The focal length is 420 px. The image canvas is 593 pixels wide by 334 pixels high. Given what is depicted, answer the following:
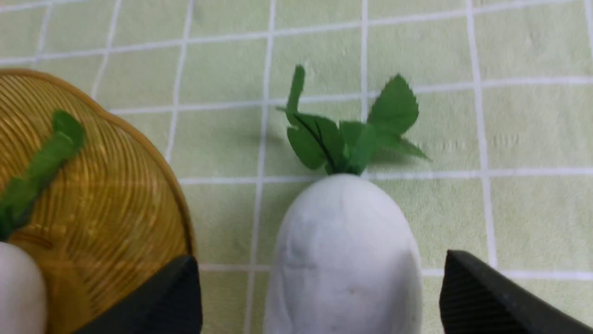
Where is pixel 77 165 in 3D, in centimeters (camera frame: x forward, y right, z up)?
(20.3, -11.0, 0.4)

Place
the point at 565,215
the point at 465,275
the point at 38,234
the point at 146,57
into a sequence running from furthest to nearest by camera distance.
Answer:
the point at 146,57 → the point at 38,234 → the point at 565,215 → the point at 465,275

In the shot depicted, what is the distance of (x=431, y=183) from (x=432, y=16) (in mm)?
85

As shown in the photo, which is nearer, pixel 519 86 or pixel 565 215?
pixel 565 215

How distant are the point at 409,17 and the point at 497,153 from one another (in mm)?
80

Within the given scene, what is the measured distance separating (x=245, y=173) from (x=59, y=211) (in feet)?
0.30

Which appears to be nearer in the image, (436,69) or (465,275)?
(465,275)

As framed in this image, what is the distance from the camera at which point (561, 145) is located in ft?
0.57

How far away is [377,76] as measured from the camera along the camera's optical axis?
0.664ft

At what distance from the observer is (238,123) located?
8.33 inches

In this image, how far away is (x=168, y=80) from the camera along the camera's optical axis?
0.23 meters

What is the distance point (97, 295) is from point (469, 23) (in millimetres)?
214

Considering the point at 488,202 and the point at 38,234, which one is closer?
the point at 488,202

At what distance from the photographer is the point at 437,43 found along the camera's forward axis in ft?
0.66

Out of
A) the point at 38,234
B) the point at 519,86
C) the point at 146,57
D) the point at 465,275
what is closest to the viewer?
the point at 465,275

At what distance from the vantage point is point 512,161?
17.7 cm

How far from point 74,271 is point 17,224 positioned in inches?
1.57

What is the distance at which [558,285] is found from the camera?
15.8cm

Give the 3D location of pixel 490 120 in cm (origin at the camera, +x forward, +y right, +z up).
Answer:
(18.4, 8.1, 2.3)

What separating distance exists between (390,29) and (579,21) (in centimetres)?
8.3

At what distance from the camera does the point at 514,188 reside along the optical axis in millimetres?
173

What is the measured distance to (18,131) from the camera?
20.2 cm

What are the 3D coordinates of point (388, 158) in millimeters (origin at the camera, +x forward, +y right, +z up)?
(189, 37, 7)
